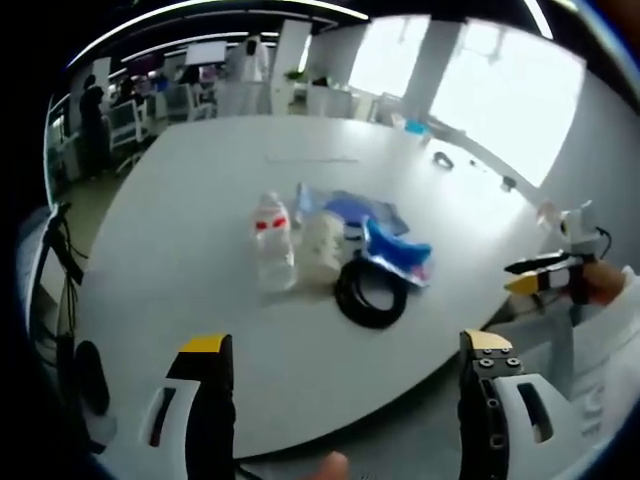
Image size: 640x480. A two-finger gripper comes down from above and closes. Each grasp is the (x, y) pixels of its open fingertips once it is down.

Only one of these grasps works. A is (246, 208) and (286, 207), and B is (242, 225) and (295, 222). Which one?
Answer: B

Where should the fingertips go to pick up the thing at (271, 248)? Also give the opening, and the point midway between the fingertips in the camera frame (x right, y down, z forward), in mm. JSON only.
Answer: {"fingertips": [[244, 230], [292, 227]], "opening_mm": 74, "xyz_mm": [-108, -26, 306]}

